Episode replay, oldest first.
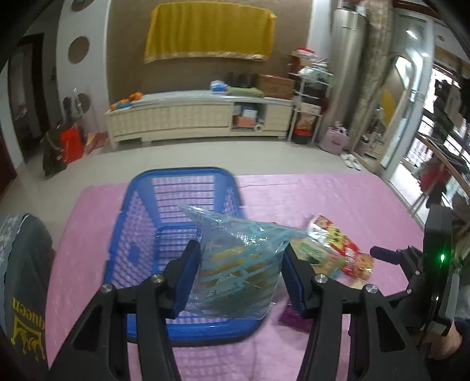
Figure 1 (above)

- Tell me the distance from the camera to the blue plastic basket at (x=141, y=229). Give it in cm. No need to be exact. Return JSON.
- {"estimate_cm": 27}
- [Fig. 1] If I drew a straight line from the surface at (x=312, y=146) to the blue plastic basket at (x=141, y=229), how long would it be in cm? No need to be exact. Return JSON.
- {"estimate_cm": 189}
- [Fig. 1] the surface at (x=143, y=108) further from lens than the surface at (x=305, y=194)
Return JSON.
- {"estimate": true}
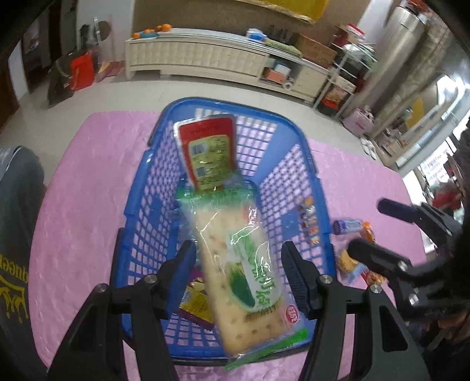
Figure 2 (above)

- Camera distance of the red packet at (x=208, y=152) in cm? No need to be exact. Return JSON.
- {"estimate_cm": 24}
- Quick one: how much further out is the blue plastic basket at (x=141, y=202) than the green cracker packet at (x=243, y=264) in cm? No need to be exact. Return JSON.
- {"estimate_cm": 4}
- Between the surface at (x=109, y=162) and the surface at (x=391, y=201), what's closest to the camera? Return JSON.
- {"estimate": "surface at (x=391, y=201)"}
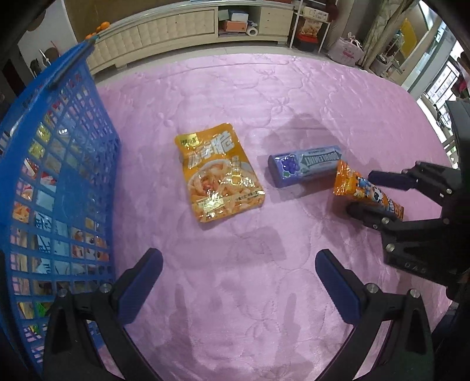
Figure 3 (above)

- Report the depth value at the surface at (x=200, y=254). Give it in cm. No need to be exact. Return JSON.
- {"estimate_cm": 13}
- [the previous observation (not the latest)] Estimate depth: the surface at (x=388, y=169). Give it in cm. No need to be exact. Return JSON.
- {"estimate_cm": 54}
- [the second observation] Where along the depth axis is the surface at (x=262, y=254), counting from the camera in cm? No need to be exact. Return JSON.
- {"estimate_cm": 10}
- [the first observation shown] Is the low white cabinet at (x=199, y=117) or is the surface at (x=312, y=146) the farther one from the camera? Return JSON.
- {"estimate": "surface at (x=312, y=146)"}
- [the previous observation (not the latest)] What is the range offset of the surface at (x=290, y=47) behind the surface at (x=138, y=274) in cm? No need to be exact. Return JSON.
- {"estimate_cm": 90}
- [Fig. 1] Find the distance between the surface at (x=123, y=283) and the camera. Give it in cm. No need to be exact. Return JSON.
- {"estimate_cm": 18}
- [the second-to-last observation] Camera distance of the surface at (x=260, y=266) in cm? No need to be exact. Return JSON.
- {"estimate_cm": 10}
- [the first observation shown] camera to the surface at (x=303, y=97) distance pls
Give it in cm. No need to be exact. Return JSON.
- {"estimate_cm": 143}
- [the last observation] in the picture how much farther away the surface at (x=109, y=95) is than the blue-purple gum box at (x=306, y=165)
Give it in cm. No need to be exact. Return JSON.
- {"estimate_cm": 5}
